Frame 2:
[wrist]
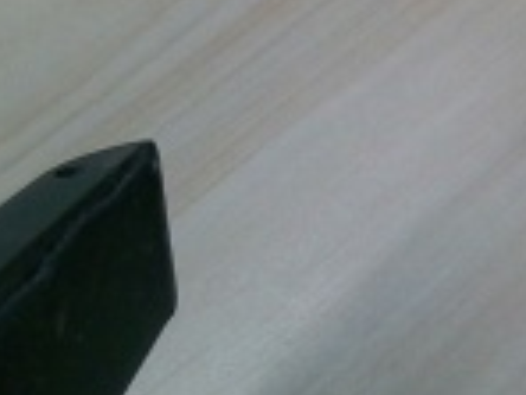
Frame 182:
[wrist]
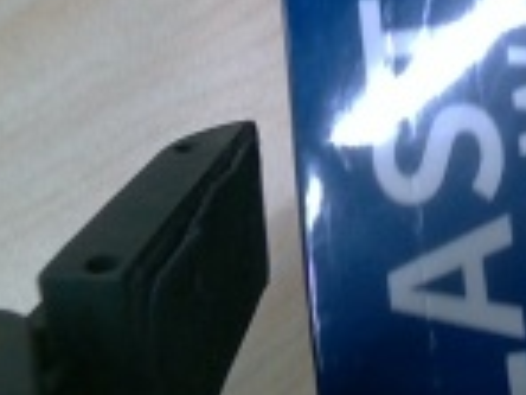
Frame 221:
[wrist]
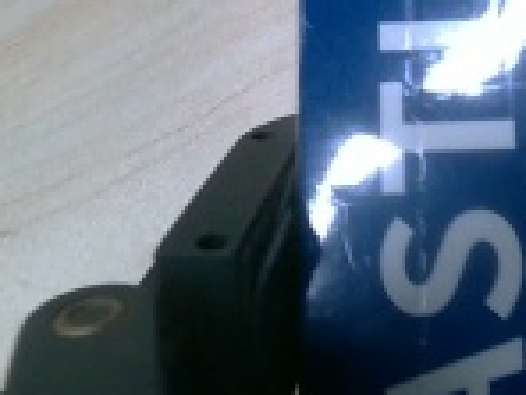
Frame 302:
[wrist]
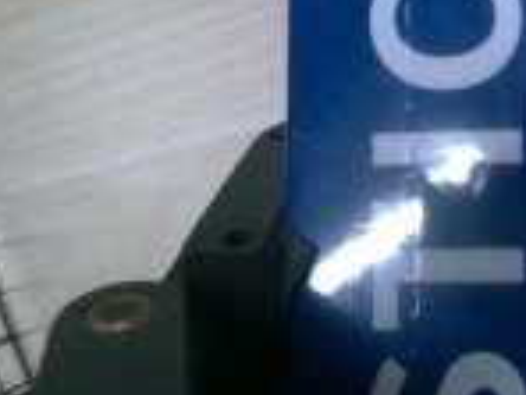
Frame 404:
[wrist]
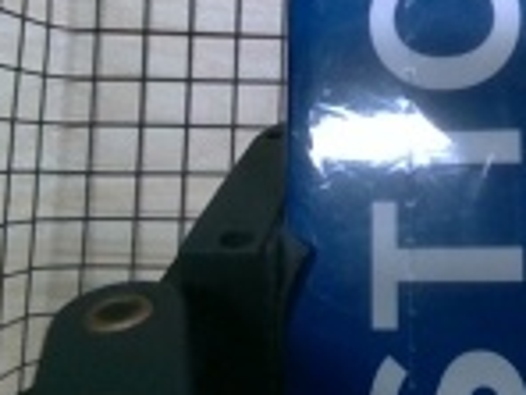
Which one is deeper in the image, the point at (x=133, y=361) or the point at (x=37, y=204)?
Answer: the point at (x=37, y=204)
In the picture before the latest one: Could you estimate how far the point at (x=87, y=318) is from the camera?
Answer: 0.073 m
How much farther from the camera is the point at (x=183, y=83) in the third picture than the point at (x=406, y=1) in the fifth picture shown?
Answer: 0.059 m
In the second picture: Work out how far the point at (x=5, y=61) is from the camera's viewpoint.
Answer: 0.143 m
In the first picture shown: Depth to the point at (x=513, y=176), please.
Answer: 0.165 m
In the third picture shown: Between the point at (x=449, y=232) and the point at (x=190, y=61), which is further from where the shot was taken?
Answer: the point at (x=190, y=61)
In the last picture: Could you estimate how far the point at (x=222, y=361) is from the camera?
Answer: 0.078 m
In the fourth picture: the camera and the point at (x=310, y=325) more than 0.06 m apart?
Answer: yes
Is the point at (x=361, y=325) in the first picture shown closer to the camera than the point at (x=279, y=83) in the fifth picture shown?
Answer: yes
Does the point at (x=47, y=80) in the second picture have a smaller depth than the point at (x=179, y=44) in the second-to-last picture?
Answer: yes
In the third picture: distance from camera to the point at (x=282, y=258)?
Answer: 0.074 m
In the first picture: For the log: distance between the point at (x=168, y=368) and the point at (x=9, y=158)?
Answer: 0.056 m
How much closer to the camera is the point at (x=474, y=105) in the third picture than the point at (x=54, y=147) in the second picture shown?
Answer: 0.073 m
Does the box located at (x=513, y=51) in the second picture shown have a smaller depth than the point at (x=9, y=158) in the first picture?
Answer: yes
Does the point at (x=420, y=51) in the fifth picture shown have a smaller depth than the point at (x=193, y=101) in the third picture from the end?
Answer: yes
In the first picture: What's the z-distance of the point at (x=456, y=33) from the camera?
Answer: 0.180 m
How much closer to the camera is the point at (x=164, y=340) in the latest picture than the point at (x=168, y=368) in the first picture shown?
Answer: 0.087 m
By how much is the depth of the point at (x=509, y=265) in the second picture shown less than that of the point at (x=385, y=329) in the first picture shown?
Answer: 0.076 m
